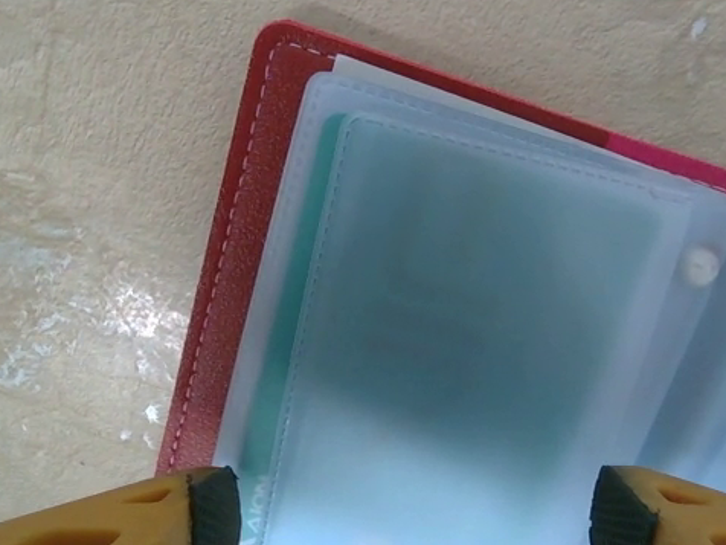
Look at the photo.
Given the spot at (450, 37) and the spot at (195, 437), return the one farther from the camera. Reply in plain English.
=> When the spot at (450, 37) and the spot at (195, 437) are compared by camera distance, the farther is the spot at (195, 437).
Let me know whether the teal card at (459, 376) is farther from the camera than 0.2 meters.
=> nope
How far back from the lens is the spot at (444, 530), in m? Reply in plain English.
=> The depth at the spot at (444, 530) is 0.104 meters.
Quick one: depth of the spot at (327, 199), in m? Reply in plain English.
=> From the lens, the spot at (327, 199) is about 0.094 meters away.
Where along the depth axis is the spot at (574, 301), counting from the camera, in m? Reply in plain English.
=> In this image, the depth of the spot at (574, 301) is roughly 0.092 meters.
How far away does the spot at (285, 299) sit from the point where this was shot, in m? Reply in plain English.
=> The depth at the spot at (285, 299) is 0.099 meters.
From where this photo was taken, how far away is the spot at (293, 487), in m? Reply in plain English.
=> The spot at (293, 487) sits 0.108 meters from the camera.
